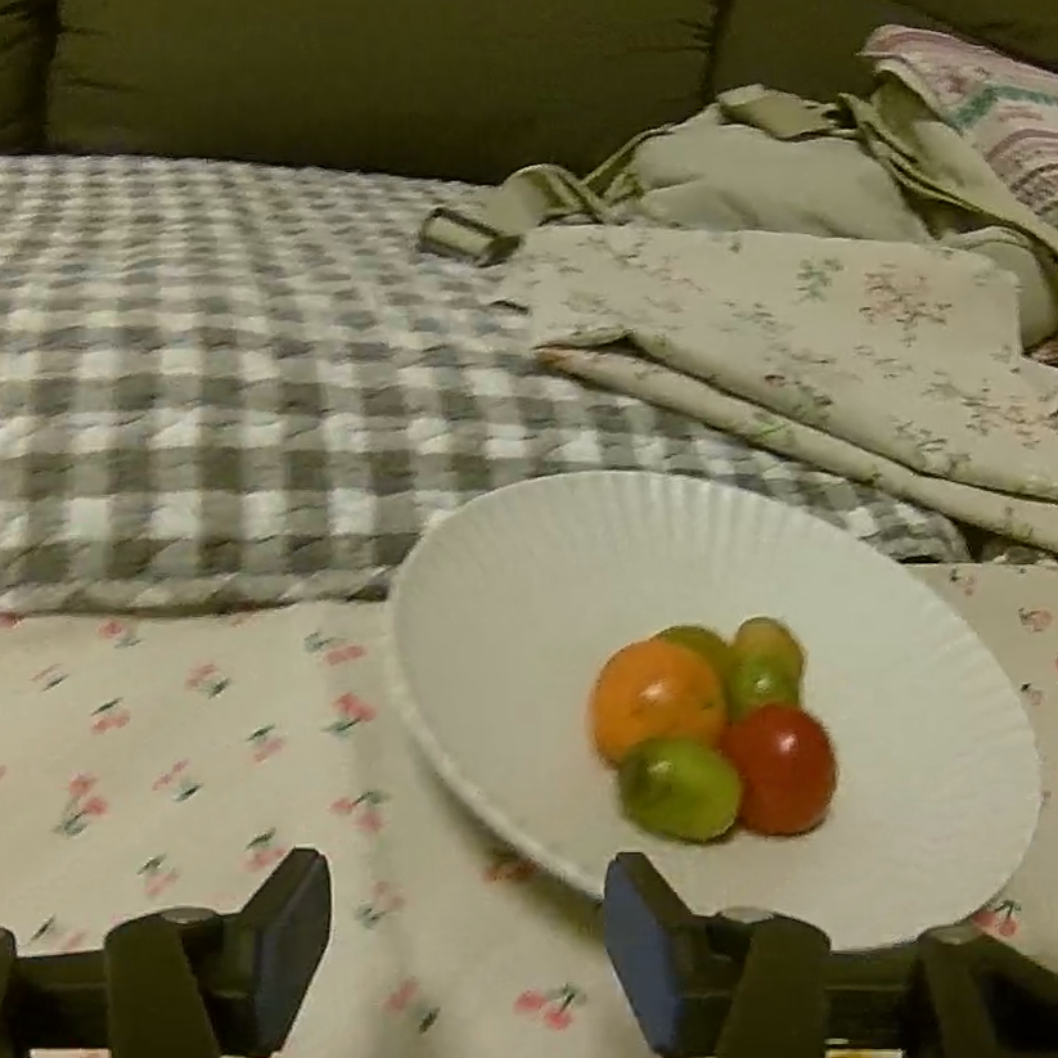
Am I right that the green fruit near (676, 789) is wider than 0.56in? yes
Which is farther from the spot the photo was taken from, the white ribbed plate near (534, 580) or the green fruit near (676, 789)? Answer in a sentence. Of the white ribbed plate near (534, 580) and the green fruit near (676, 789), the one farther from the camera is the white ribbed plate.
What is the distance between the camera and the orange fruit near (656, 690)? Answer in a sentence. In this image, the depth of the orange fruit near (656, 690) is roughly 10.6in.
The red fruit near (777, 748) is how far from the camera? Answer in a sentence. The range from the camera to the red fruit near (777, 748) is 10.2in.
